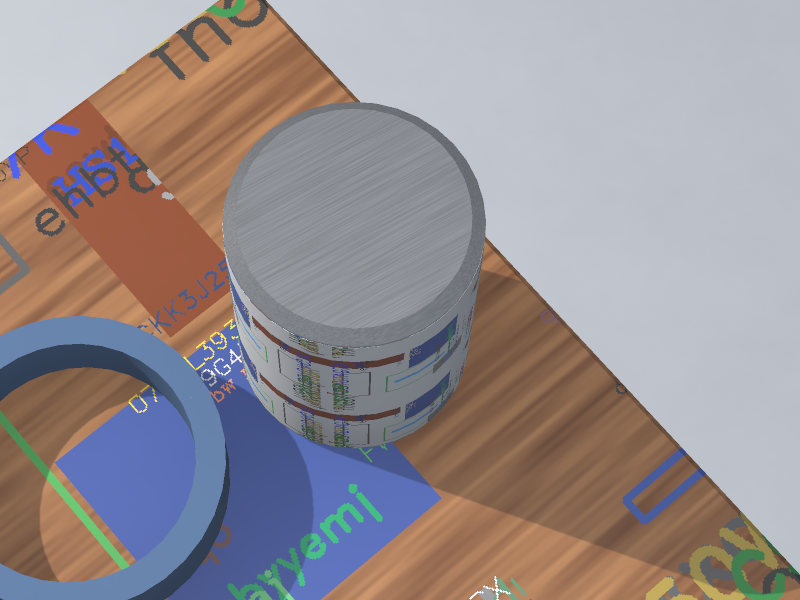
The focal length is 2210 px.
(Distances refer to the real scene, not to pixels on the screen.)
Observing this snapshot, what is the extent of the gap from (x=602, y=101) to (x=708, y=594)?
107.7 centimetres

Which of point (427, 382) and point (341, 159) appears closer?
point (341, 159)

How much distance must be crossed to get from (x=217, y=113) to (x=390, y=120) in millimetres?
134

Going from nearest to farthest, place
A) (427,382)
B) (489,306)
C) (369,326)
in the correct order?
(369,326) < (427,382) < (489,306)

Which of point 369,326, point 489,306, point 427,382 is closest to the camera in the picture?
point 369,326

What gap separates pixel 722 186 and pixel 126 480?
1080mm

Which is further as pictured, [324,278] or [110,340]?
[110,340]

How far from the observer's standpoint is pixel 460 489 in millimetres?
705

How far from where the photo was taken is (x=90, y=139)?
0.74 meters

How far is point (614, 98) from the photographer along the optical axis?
5.718 feet

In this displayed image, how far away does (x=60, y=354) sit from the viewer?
702mm

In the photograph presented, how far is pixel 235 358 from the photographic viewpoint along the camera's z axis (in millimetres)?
719

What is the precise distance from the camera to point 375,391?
64.9 cm

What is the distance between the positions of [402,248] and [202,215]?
0.453 ft

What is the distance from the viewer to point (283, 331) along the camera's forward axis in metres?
0.61

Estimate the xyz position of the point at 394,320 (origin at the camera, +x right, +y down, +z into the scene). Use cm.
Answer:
(-0.2, 0.6, 60.8)

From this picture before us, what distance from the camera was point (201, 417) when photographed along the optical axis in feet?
2.25

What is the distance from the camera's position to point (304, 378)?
645mm

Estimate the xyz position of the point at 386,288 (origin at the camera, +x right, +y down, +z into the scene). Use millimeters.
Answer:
(-4, -3, 611)

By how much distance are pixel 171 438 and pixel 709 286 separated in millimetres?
1031

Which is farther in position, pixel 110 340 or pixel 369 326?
pixel 110 340

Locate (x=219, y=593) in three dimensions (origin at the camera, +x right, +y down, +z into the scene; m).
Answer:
(-0.056, 0.092, 0.693)

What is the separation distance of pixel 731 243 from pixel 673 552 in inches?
40.36
